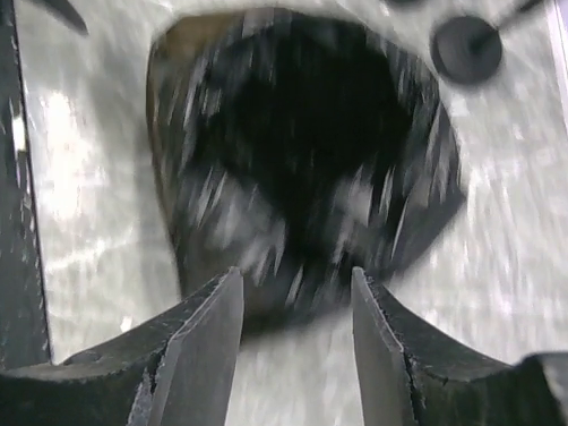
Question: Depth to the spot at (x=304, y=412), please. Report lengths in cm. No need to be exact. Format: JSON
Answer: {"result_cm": 50}

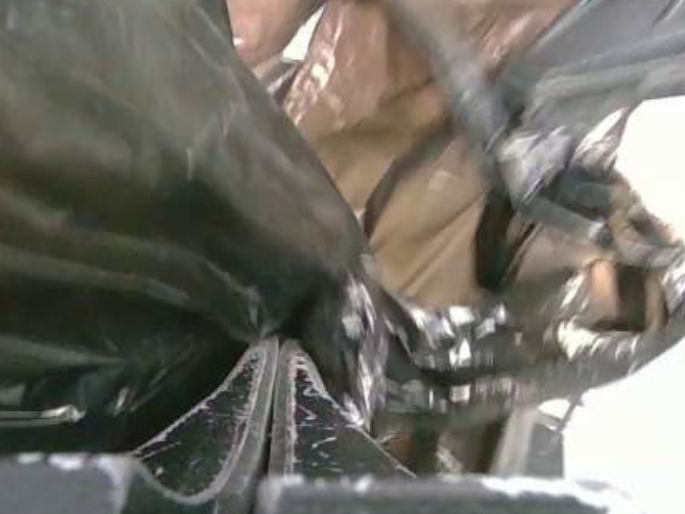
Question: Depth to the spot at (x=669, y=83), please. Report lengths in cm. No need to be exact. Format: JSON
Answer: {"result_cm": 15}

